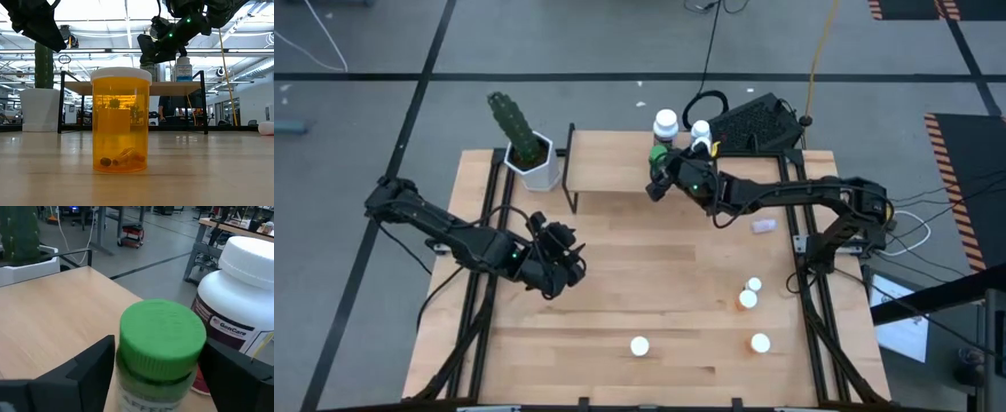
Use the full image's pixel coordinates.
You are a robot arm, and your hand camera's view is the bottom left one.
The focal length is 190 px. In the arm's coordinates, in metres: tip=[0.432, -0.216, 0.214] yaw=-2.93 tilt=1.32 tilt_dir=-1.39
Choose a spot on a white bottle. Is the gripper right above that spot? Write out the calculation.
White bottle: at (244, 303)
Spot straight below the gripper: (154, 342)
Offset right in the image ≈ 0.056 m
Offset up in the image ≈ 0.020 m
Image right, in the arm's axes = (cos(yaw), sin(yaw)) = (cos(-2.93), sin(-2.93)) = (-0.978, -0.210)
Image up, in the arm's axes = (-sin(yaw), cos(yaw)) = (0.210, -0.978)
Move = offset right * image right + offset up * image up = 0.056 * (-0.978, -0.210) + 0.020 * (0.210, -0.978) = (-0.051, -0.031) m
Target = tip + move = (0.432, -0.216) + (-0.051, -0.031) = (0.381, -0.247) m
Length of the move = sqrt((-0.051)^2 + (-0.031)^2) = 0.060 m
Lined up (within 0.02 m)? 0.060 >= 0.02, so no
